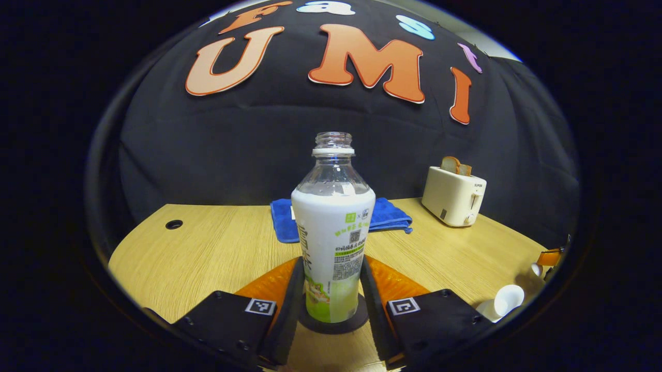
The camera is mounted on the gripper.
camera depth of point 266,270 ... 206 millimeters
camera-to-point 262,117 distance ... 328 millimeters
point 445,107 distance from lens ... 393 millimeters
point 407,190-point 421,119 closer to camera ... point 421,119
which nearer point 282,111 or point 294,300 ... point 294,300
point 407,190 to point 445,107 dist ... 364 millimeters
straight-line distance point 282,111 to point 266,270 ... 365 millimeters
